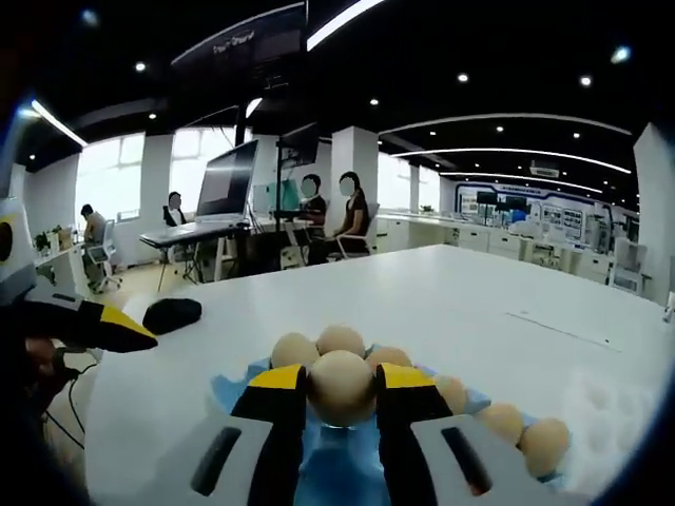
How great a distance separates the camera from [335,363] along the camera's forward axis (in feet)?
0.354

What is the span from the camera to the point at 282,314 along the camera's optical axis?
42.7 centimetres

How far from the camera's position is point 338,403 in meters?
0.091

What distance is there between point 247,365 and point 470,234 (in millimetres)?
2751

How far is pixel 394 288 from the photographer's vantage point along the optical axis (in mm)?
570

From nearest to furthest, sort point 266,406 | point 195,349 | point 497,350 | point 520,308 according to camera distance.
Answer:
point 266,406 → point 497,350 → point 195,349 → point 520,308

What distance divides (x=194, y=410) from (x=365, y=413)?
0.194 meters

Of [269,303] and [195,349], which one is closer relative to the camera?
[195,349]

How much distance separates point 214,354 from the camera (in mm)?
270

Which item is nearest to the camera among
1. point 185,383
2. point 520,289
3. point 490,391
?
point 490,391

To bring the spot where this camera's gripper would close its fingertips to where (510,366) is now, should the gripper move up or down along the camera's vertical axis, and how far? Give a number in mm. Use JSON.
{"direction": "down", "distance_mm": 78}

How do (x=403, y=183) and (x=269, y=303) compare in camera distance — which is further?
(x=403, y=183)

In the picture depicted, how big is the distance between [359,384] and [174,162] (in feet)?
15.718

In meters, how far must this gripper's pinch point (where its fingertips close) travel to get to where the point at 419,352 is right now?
0.188

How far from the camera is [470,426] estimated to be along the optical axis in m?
0.051

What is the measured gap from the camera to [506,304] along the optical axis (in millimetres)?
385

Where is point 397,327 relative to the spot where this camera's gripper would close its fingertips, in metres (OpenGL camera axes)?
(0.083, -0.055, -0.229)

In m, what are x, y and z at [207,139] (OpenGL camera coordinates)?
(-2.675, 2.446, -3.365)

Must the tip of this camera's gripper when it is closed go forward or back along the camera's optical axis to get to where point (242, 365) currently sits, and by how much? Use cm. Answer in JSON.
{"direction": "forward", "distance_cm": 12.5}

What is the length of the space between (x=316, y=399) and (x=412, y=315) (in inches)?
13.13

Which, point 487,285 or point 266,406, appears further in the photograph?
point 487,285

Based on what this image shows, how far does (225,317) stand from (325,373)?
38.9 centimetres

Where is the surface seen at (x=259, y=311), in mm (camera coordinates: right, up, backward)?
(-173, -106, -446)

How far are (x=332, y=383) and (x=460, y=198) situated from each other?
6324 mm

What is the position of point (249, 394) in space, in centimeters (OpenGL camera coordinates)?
(-3.7, -5.3, -7.2)

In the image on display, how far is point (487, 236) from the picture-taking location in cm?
230.0

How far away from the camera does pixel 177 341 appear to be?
293 mm
